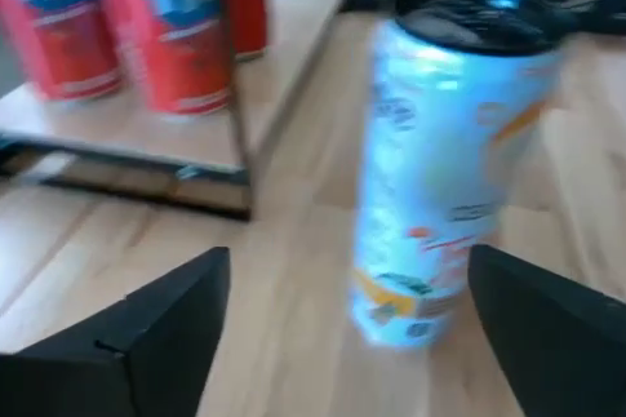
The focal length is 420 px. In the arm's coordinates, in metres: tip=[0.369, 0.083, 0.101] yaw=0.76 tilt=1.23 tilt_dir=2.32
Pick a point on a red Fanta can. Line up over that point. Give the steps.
Red Fanta can: at (167, 16)
Spot straight below the gripper: below the picture
Offset right in the picture: about -0.092 m
Offset up in the picture: about 0.167 m
Picture right, in the arm's axes = (cos(yaw), sin(yaw)) = (cos(0.76), sin(0.76)) = (0.725, 0.689)
Picture up, in the arm's axes = (-sin(yaw), cos(yaw)) = (-0.689, 0.725)
Move = offset right * picture right + offset up * picture up = -0.092 * (0.725, 0.689) + 0.167 * (-0.689, 0.725) = (-0.182, 0.058) m
New position = tip + move = (0.369, 0.083) + (-0.182, 0.058) = (0.187, 0.141) m
Length of the move = sqrt((-0.182)^2 + 0.058^2) = 0.191 m
Lined up before moving (within 0.02 m)? 0.191 >= 0.02, so no
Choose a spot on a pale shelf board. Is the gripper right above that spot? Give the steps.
Pale shelf board: at (110, 125)
Spot straight below the gripper: below the picture
Offset right in the picture: about -0.145 m
Offset up in the picture: about 0.167 m
Picture right, in the arm's axes = (cos(yaw), sin(yaw)) = (cos(0.76), sin(0.76)) = (0.725, 0.689)
Picture up, in the arm's axes = (-sin(yaw), cos(yaw)) = (-0.689, 0.725)
Move = offset right * picture right + offset up * picture up = -0.145 * (0.725, 0.689) + 0.167 * (-0.689, 0.725) = (-0.220, 0.021) m
New position = tip + move = (0.369, 0.083) + (-0.220, 0.021) = (0.149, 0.104) m
Length of the move = sqrt((-0.220)^2 + 0.021^2) = 0.221 m
Lined up (within 0.02 m)? 0.221 >= 0.02, so no
